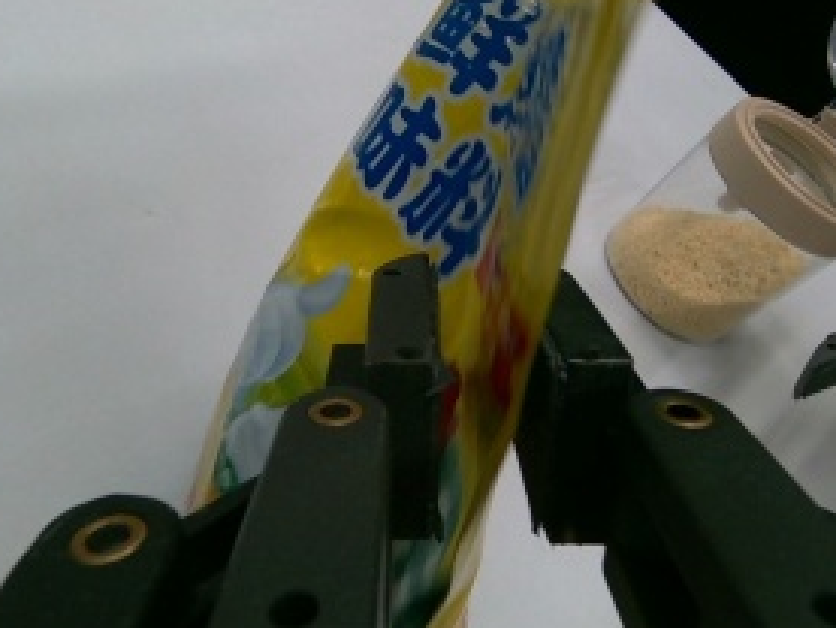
Q: Would a 4 cm slot accommodate the jar at [762, 206] widthwise? Write 1 for yes and 0 for no.
A: 0
Q: what length is the jar at [762, 206]
Give it in centimeters. Just the number.
A: 11.7
Q: please estimate depth for the jar at [762, 206]
Give it in centimeters. Just the number.
A: 26.6
